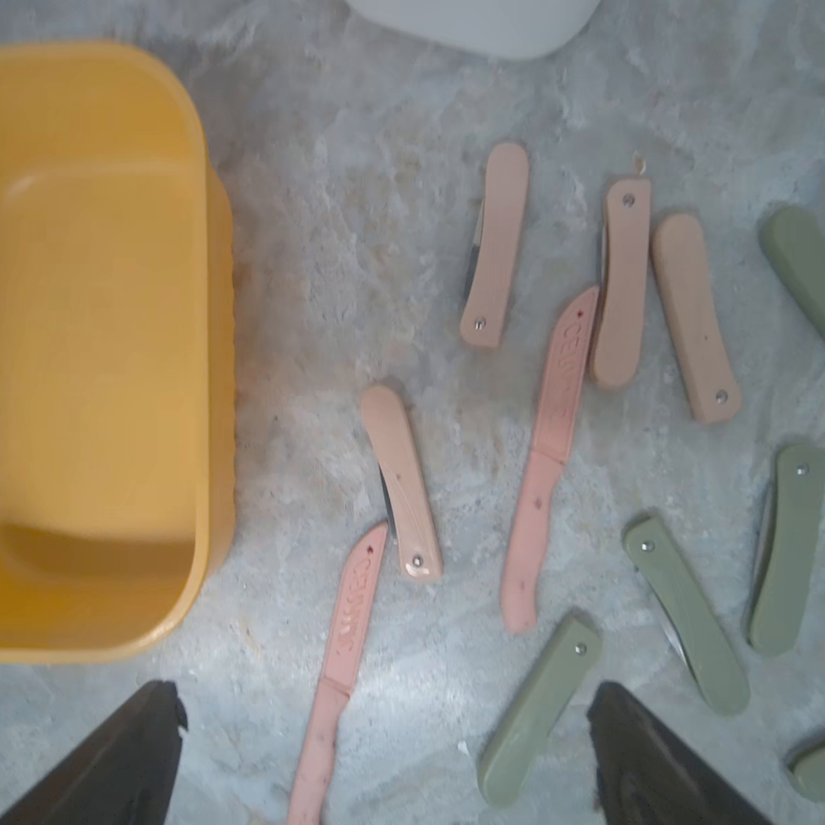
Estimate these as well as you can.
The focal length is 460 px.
How far must the jaws travel forward to reach the level of the yellow storage box at [25, 642] (millimeters)? Roughly is fine. Return JSON.
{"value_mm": 84}
sideways move needed to align with the yellow storage box at [25, 642] (millimeters)? Roughly is fine. Return JSON. Use signs: + is left.
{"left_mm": 163}
